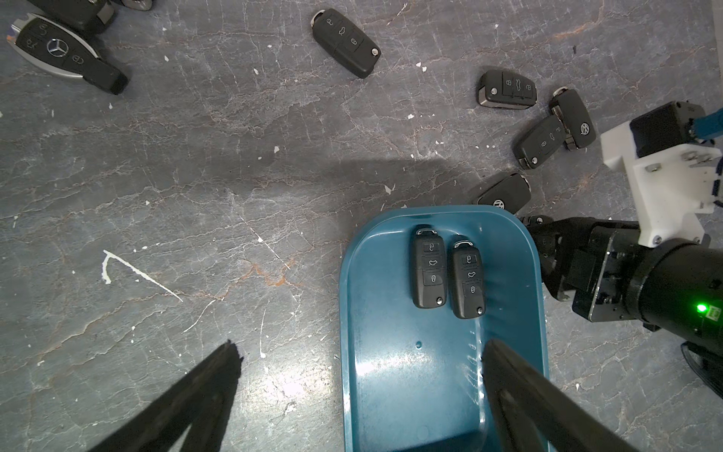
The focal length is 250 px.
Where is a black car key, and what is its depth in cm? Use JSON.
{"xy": [340, 36], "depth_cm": 23.3}
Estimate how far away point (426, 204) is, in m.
0.26
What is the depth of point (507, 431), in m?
0.08
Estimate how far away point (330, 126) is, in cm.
24.3
